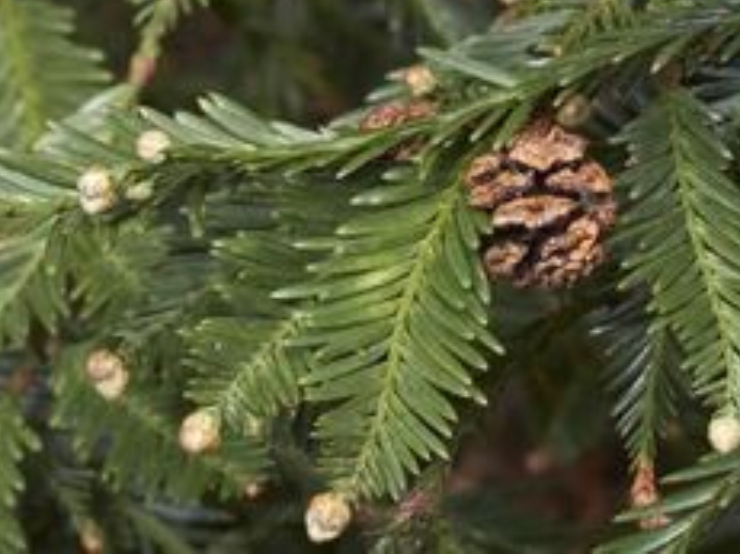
> How far does the spot at (113, 270) sit from the small brown cone seen at (542, 206)? (in m)
0.076 m.
> How far would I have to move to get from the spot at (443, 350) to the spot at (466, 126) in a straight line? (in m)
0.028 m.
> the depth at the small brown cone seen at (542, 206)? (in m)
0.357 m.
